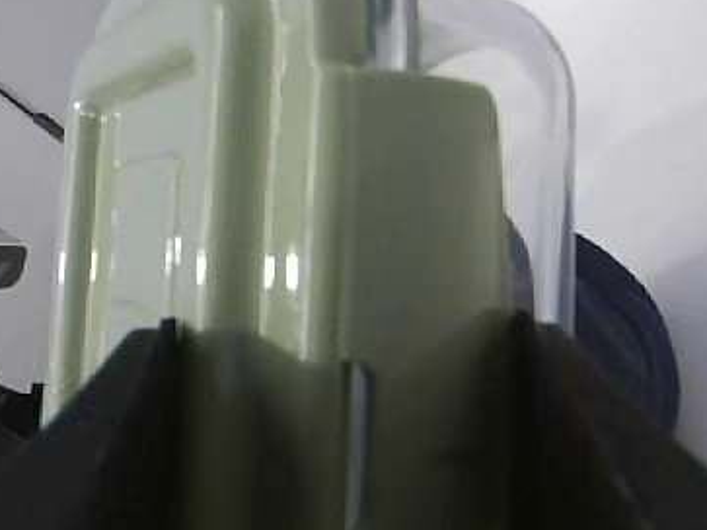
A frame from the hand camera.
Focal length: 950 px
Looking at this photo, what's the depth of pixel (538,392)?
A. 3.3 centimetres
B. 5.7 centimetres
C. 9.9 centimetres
C
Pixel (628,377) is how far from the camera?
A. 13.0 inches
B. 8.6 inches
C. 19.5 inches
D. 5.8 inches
A
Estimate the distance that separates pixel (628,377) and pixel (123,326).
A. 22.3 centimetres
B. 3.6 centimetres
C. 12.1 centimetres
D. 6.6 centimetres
A
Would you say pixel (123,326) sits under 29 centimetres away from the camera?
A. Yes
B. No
A
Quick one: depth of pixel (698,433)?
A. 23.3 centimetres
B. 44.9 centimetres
B
